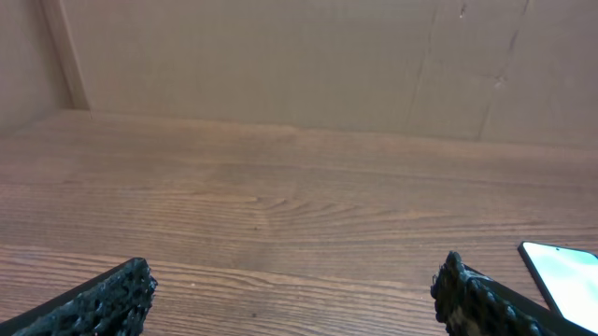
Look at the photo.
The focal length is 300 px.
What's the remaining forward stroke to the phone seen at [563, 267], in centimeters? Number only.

16

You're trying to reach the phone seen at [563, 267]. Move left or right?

right

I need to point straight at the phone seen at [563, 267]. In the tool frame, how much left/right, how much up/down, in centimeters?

right: 27 / down: 16

